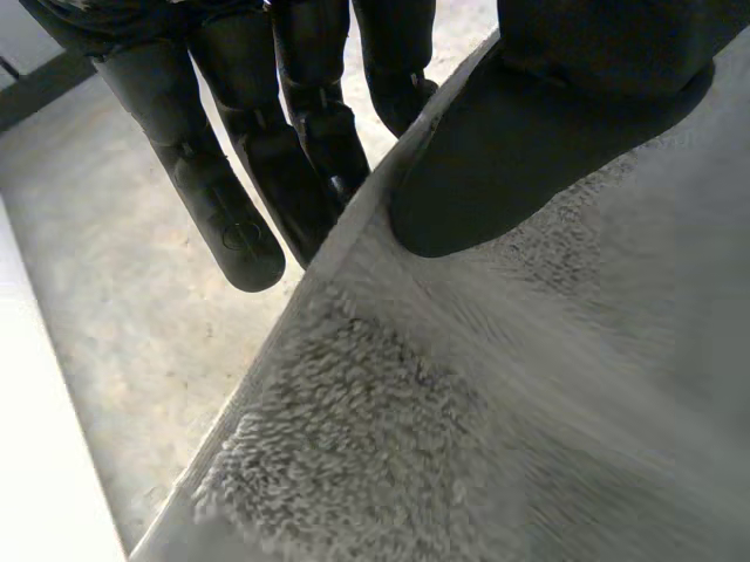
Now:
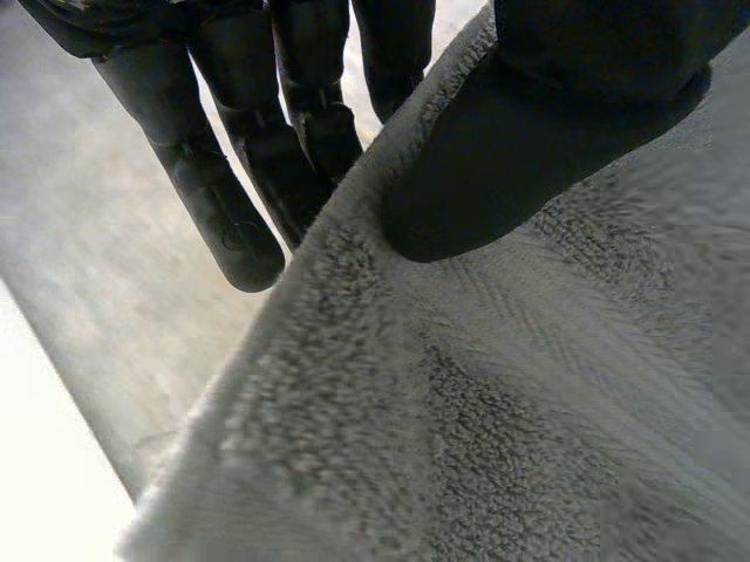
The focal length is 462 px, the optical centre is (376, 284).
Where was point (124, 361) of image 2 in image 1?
[152, 430]
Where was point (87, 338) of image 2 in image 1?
[119, 403]
